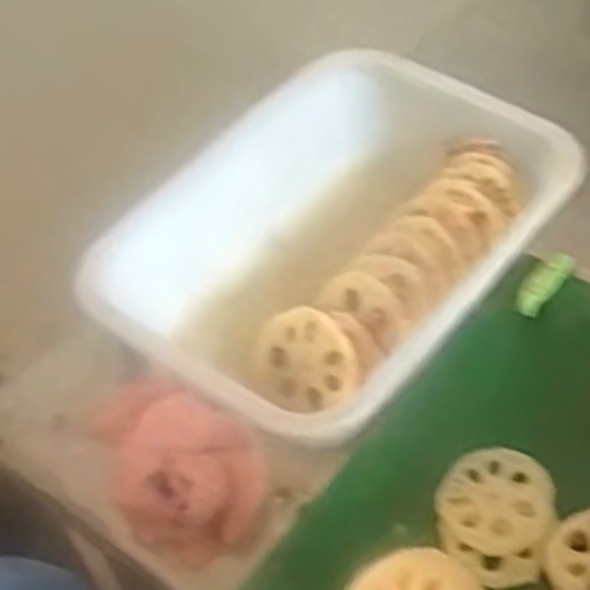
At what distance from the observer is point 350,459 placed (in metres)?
0.557

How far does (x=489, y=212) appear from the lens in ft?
2.055

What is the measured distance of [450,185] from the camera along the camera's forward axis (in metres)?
0.645

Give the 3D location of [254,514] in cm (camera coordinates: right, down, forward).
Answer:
(-2.3, 12.3, 54.6)

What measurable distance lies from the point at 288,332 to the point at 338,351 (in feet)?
0.117

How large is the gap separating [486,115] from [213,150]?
0.185 metres

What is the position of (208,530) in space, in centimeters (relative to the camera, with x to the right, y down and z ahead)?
(-4.8, 13.1, 54.2)

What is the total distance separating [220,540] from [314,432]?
0.268 feet

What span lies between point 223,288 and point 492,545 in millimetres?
248

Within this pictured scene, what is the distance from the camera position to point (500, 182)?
638 millimetres

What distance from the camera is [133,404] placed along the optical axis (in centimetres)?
57.2

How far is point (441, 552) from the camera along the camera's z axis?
19.75 inches

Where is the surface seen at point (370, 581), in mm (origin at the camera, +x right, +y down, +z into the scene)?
(38, 144, 482)

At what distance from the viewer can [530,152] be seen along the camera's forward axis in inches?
25.73

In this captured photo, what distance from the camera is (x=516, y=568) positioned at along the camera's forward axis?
49.3cm

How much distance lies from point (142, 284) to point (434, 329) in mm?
184

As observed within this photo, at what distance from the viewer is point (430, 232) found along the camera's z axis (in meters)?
0.608

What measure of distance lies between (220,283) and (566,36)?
1.337ft
